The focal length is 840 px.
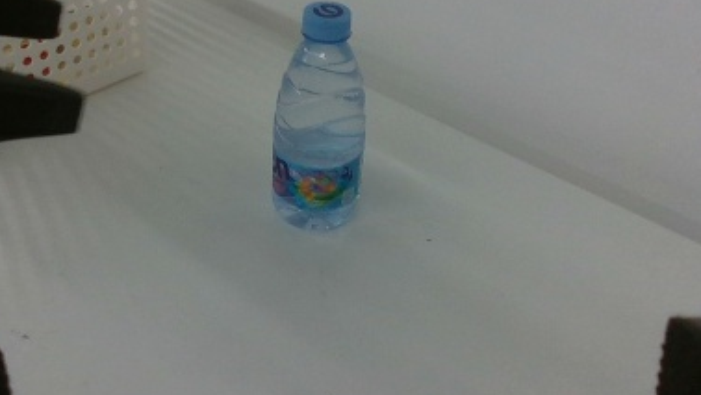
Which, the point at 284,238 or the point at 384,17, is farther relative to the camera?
the point at 384,17

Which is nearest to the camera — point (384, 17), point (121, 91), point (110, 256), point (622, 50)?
point (110, 256)

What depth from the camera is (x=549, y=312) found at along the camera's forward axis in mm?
579

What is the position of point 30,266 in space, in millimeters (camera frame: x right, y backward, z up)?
(-218, -561, -47)

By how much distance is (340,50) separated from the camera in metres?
0.552

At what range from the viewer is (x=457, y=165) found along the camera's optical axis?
0.704m

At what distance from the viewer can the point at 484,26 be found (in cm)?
74.2

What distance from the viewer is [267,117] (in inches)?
28.78

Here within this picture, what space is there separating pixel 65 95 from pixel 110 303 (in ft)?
0.697

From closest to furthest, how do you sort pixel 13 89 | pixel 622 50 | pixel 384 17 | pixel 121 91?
pixel 13 89, pixel 622 50, pixel 121 91, pixel 384 17

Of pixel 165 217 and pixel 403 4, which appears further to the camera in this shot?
pixel 403 4

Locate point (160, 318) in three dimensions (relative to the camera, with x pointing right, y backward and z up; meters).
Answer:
(-0.123, -0.535, -0.078)

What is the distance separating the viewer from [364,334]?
54.3cm

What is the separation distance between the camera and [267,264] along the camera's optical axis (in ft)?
1.918

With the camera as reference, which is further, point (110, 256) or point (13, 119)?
point (110, 256)

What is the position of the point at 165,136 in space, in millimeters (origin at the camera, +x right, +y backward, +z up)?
(-155, -695, 51)

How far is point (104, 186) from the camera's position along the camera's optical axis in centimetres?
63.6

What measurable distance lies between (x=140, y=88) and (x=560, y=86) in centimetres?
36.8

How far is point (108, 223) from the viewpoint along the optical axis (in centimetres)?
60.2

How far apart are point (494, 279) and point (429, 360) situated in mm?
96

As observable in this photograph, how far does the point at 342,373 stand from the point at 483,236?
0.580ft

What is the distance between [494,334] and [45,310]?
0.957 ft

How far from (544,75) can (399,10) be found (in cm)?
15.4
